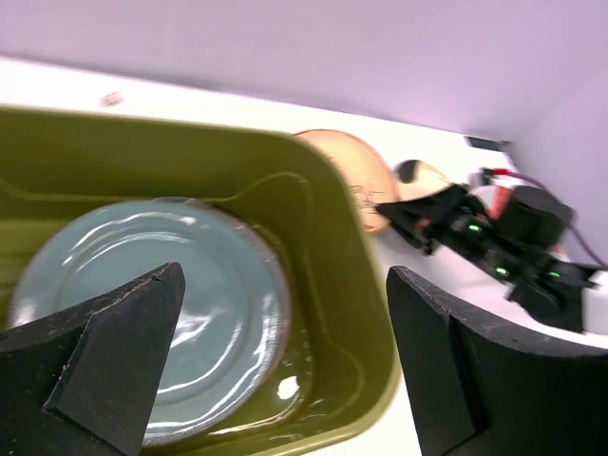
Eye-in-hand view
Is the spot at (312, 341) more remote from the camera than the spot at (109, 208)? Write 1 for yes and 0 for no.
1

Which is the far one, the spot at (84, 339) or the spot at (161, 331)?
the spot at (161, 331)

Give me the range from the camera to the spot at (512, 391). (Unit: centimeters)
6.1 cm

